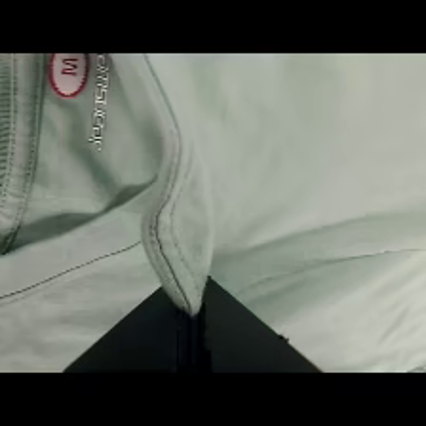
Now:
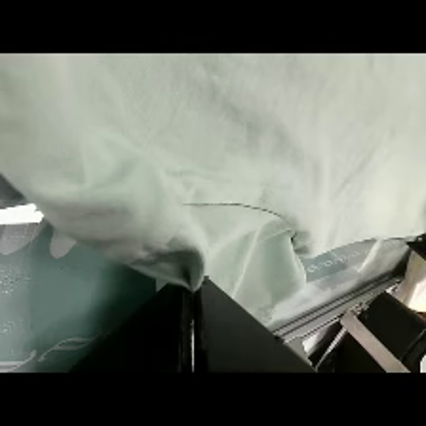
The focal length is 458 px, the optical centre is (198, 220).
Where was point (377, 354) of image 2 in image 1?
out of view
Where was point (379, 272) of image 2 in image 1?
out of view
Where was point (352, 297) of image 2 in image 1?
out of view
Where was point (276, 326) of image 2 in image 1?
out of view
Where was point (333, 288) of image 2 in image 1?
out of view
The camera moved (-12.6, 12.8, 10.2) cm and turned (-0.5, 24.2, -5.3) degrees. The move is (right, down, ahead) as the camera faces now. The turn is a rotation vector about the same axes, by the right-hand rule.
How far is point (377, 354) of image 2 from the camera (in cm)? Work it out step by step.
Match in image 1: out of view, so can't triangulate
Estimated depth ≈ 51.3 cm
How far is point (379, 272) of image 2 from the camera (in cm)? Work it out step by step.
Match in image 1: out of view, so can't triangulate
Estimated depth ≈ 61.5 cm
